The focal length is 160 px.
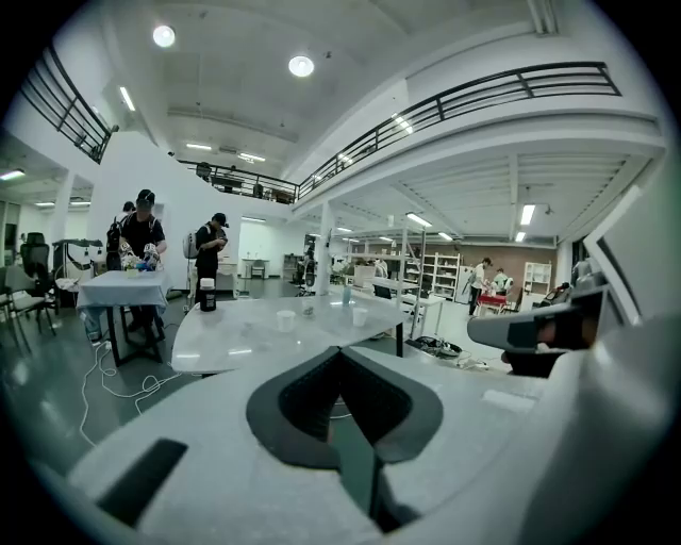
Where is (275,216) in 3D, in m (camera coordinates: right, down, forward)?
(-2.223, -1.760, 5.112)

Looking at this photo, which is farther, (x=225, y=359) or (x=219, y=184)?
(x=219, y=184)

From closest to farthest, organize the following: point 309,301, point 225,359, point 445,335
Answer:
1. point 225,359
2. point 309,301
3. point 445,335

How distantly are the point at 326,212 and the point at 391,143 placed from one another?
2.00 meters

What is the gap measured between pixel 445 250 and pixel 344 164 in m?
4.99

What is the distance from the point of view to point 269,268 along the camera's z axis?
17.920 feet

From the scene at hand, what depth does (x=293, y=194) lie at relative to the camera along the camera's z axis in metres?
5.49

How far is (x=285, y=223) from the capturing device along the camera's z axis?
562.1cm

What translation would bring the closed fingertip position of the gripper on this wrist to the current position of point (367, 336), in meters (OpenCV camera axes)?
(0.104, 0.231, 0.519)

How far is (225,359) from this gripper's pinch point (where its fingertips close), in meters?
0.47

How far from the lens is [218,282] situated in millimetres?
2959

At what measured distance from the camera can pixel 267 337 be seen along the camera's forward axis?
0.53 metres

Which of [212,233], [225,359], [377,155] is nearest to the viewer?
[225,359]

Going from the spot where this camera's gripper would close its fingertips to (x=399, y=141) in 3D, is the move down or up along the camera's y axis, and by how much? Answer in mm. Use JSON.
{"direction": "up", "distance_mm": 1856}

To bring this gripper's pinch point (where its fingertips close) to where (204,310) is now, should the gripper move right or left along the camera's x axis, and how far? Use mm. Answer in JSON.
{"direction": "left", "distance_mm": 673}

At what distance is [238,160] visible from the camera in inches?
197.33

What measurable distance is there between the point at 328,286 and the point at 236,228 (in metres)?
2.58

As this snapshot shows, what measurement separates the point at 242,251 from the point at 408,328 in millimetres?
5296

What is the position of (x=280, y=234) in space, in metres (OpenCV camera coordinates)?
(-2.180, -1.220, 5.571)

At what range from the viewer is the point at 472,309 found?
3721 mm

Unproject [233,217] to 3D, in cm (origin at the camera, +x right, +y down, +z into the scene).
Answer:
(-248.8, -118.0, 325.6)

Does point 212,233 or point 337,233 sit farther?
point 337,233

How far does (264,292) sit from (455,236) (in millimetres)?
6808

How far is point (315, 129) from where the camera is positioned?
443.2 centimetres

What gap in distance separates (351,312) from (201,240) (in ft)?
7.44

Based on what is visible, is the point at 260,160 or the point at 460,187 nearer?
the point at 460,187

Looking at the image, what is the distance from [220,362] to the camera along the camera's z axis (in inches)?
13.63
